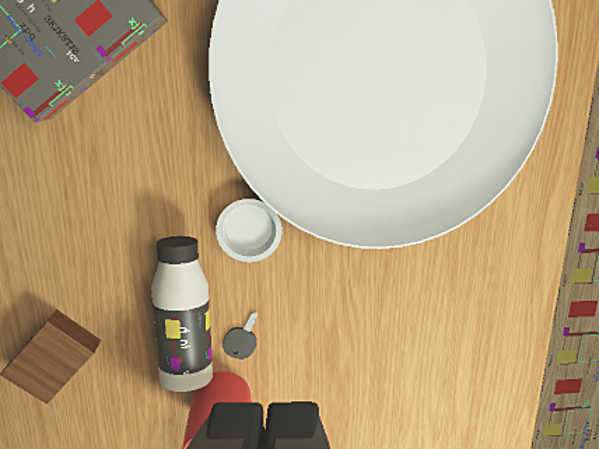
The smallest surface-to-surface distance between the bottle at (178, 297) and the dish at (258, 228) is 1.5 cm.
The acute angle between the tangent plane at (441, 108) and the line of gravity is 90°.
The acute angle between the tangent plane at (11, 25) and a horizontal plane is 0°.
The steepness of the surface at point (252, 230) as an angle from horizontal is 0°.
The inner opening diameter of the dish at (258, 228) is 4.1 cm.
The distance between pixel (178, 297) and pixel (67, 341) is 9.9 cm.
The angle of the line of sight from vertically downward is 16°.
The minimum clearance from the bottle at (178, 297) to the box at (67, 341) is 4.7 cm.
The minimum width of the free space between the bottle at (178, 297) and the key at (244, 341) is 1.3 cm.
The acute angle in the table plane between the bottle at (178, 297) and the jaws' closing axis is 89°.
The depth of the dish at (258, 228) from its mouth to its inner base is 1.1 cm.
